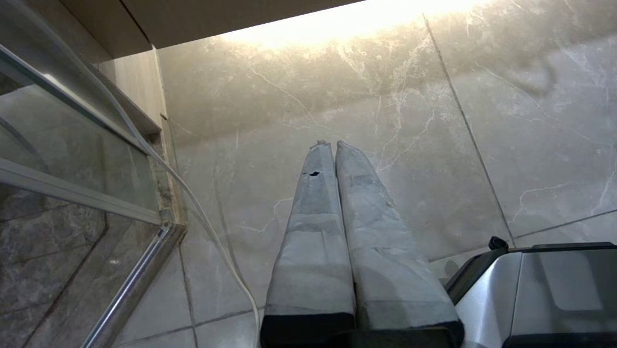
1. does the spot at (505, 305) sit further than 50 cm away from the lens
Nope
